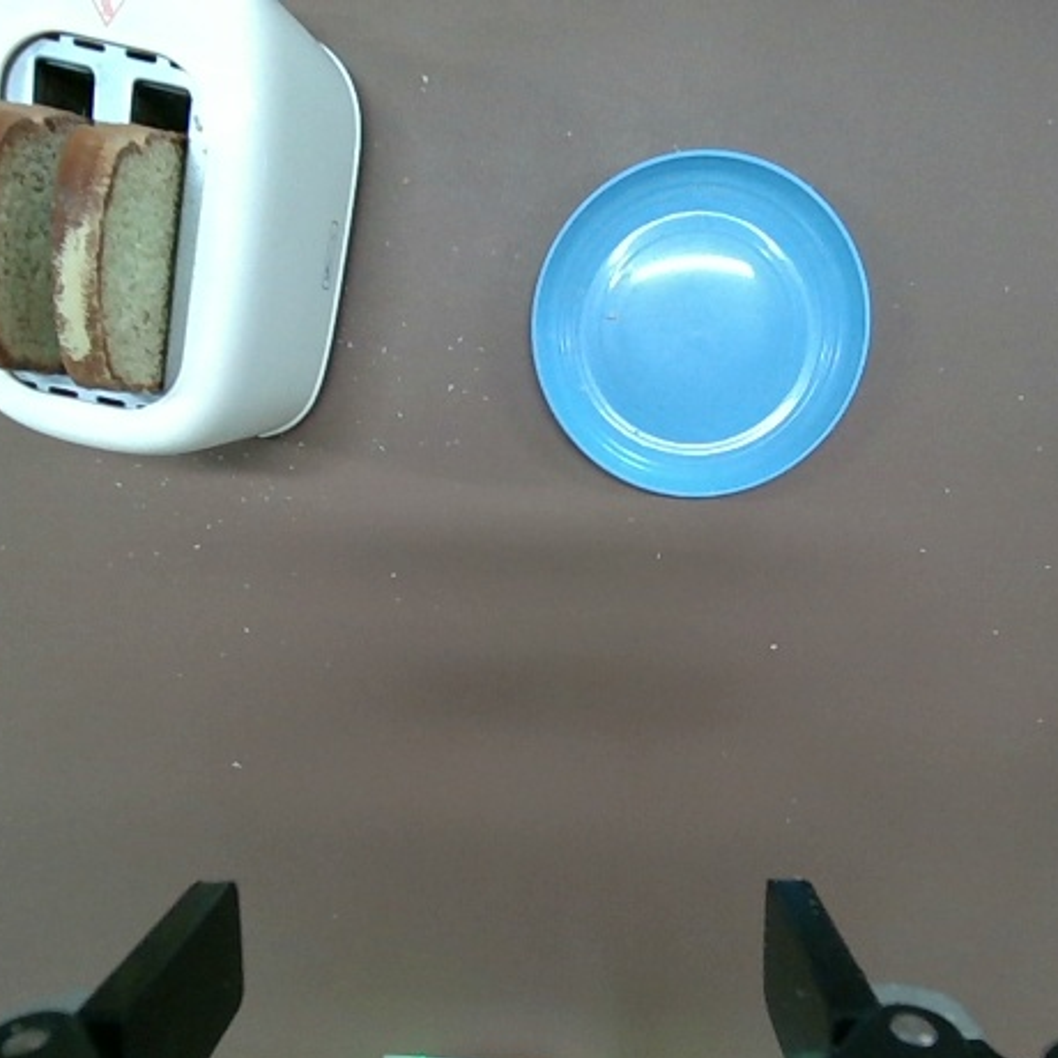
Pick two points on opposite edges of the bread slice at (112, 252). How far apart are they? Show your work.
Physical size ≈ 10.0 cm
Edges: (100, 388), (125, 125)
Size in the image = sqrt((125 - 100)^2 + (388 - 125)^2) = 264 px
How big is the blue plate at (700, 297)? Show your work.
Physical size ≈ 19.7 cm
Edges: (700, 152), (700, 495)
Size in the image = 495 - 152 = 343 px
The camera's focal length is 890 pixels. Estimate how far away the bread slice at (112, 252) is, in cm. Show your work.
Distance from the camera = focal length * physical size / size in the image = 890 * 10.0 / 264 = 33.7 cm
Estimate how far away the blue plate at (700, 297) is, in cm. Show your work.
Distance from the camera = focal length * physical size / size in the image = 890 * 19.7 / 343 = 51.1 cm
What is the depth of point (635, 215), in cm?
52.0
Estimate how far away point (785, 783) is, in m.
0.618
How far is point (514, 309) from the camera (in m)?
0.544
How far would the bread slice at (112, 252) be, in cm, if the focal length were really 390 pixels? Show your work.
Distance from the camera = focal length * physical size / size in the image = 390 * 10.0 / 264 = 14.8 cm
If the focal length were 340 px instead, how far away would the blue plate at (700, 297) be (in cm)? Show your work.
Distance from the camera = focal length * physical size / size in the image = 340 * 19.7 / 343 = 19.5 cm
